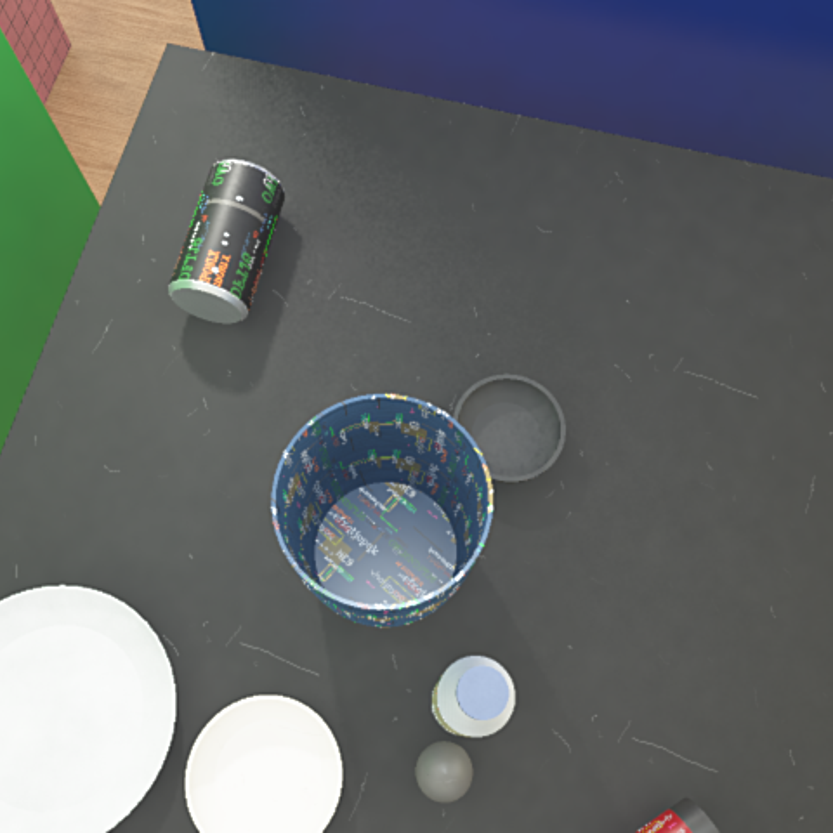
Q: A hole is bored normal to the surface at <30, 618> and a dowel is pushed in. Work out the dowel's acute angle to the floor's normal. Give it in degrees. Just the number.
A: 26
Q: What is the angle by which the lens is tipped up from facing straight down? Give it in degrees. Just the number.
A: 20
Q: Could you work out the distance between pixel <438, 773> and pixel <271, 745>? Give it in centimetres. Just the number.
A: 12.5
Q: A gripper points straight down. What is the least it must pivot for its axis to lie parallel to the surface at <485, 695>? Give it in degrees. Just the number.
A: 90
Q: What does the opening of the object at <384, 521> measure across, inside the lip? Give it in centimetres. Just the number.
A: 12.8
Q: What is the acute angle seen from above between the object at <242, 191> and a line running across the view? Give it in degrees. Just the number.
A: 77
